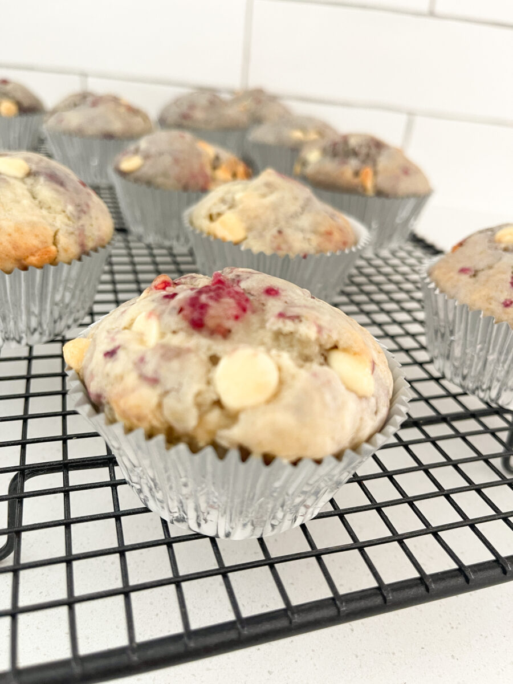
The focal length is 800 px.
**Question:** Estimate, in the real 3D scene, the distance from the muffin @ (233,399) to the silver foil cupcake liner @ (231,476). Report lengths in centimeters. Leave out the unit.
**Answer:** 1.6

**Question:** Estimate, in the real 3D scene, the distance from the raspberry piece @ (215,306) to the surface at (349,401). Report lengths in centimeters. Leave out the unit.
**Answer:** 3.5

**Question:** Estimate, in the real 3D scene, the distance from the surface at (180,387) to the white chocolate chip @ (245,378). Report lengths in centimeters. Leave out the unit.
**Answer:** 1.3

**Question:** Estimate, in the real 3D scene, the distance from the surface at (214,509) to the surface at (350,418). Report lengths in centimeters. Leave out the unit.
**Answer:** 3.6

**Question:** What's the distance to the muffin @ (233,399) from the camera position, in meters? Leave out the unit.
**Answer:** 0.161

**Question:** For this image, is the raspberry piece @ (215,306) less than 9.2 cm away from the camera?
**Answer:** no

